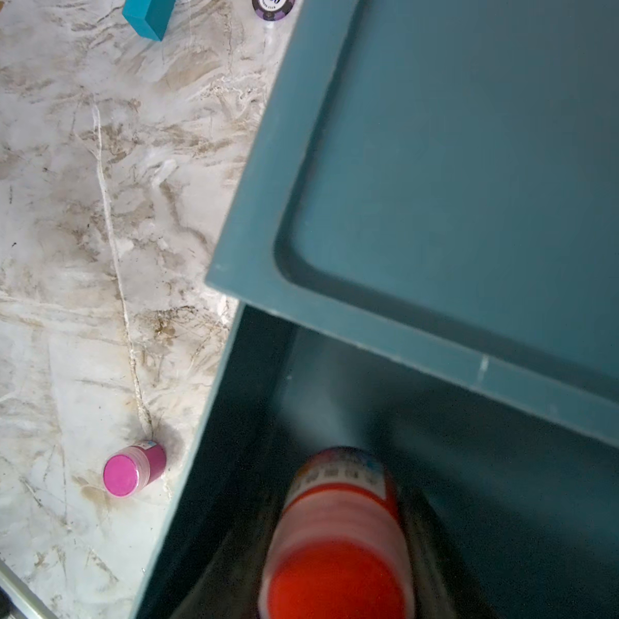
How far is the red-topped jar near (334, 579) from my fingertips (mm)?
From the fingertips, the distance to the red-topped jar comes to 30mm.

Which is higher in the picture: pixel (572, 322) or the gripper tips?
Pixel (572, 322) is higher in the picture.

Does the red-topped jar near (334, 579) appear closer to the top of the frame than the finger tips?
No.

